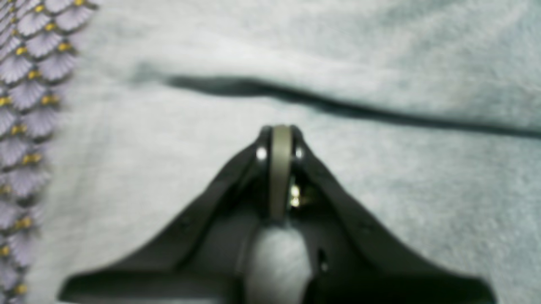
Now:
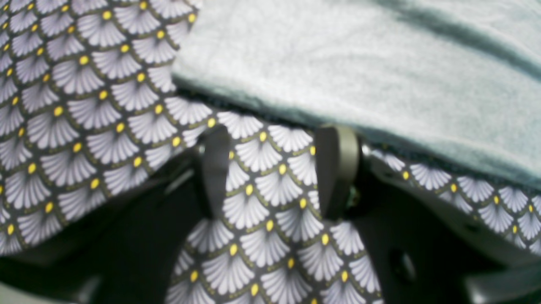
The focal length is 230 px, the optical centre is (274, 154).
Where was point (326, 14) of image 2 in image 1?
[228, 125]
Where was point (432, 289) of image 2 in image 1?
on the gripper
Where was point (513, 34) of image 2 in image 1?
out of view
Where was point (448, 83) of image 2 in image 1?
[460, 185]
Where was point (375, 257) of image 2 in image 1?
on the gripper
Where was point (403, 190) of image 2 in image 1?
on the gripper
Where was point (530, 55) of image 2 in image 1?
out of view
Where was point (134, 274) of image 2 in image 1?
on the gripper
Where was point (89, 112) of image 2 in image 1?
out of view
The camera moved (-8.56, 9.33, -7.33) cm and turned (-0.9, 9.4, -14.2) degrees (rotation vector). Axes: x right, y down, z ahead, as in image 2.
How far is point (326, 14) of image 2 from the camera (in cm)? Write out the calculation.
Match in image 1: (228, 125)
Lens distortion: small
Corrected for the turn = (228, 125) rotated by (0.9, -9.4, 14.2) degrees = (197, 104)
Parallax in x = 197 − 326 = -129 px
Pixels from centre = 197 − 274 = -77 px
Depth = (focal length × move right − pixels from centre × move ahead) ÷ parallax = (230 × (-8.56) − (-77) × (-7.33)) ÷ (-129) = (-1968.8 − 564.41) ÷ (-129) = -2533.21 ÷ (-129) = 19.6 cm
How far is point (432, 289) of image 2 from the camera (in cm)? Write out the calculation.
Match in image 1: it moves with the camera, so can't triangulate
Estimated depth ≈ 5.7 cm
